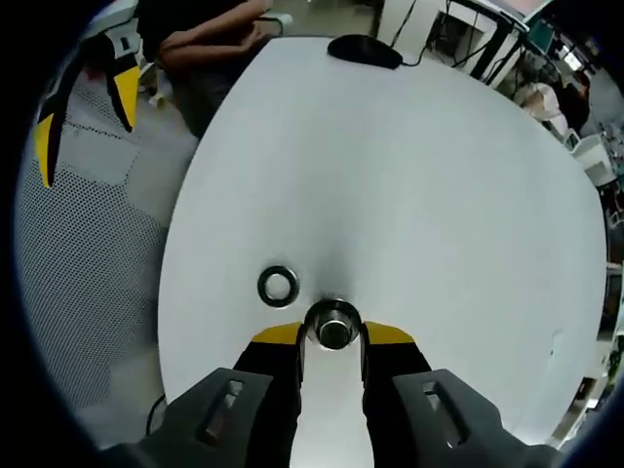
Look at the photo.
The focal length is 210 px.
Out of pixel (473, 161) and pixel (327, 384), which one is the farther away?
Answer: pixel (473, 161)
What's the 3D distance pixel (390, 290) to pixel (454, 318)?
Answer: The distance is about 7.8 cm.
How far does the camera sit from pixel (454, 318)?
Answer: 15.7 cm from the camera.
